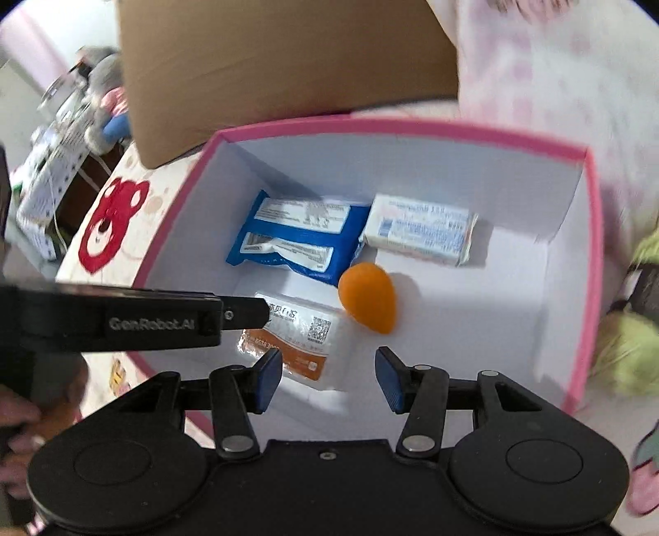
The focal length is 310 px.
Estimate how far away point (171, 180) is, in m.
0.452
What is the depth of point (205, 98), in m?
0.338
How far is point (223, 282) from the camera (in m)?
0.291
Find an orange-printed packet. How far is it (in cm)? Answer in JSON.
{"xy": [307, 332], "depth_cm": 22.2}
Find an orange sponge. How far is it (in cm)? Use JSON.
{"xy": [367, 295], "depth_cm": 21.4}
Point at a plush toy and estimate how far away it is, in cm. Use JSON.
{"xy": [111, 125], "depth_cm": 72.4}
